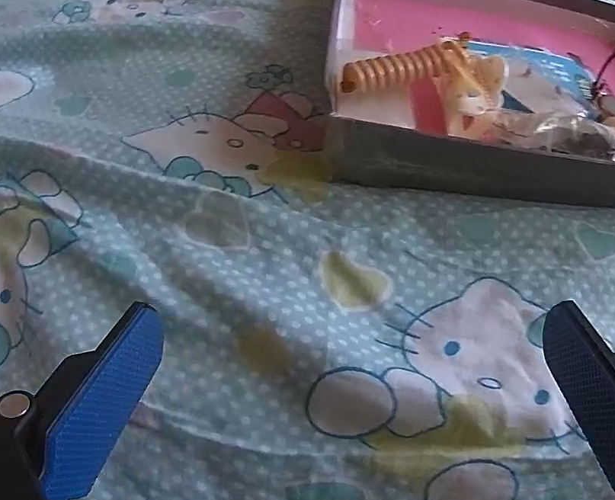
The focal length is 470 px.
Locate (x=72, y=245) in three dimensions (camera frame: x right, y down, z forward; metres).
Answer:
(-0.106, 0.001, 0.194)

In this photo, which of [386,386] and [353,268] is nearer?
[386,386]

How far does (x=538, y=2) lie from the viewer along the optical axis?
33.4cm

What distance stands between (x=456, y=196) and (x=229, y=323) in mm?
126

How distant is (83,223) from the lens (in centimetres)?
19.9

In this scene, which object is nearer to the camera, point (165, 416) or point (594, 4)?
point (165, 416)

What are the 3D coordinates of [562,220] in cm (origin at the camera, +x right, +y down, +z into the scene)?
(13.3, -1.2, 22.0)

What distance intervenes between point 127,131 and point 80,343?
4.68 inches

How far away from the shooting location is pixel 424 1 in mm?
344

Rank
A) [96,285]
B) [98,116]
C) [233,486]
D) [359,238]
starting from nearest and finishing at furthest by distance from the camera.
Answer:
[233,486] < [96,285] < [359,238] < [98,116]

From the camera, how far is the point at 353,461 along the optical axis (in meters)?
0.163

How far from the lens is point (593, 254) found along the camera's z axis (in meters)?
0.211

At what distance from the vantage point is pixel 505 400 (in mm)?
173

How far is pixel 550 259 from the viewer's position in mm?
210

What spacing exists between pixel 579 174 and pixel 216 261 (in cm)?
17.9

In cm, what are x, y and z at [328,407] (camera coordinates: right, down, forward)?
(0.7, 5.9, 17.0)

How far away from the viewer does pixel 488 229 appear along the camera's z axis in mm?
218

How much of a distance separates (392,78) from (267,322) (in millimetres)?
135

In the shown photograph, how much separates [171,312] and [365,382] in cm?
8.0

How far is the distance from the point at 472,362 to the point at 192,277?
0.120 metres

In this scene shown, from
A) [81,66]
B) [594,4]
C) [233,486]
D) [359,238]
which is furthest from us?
[594,4]

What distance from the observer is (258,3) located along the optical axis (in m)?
0.314

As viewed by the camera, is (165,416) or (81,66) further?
(81,66)
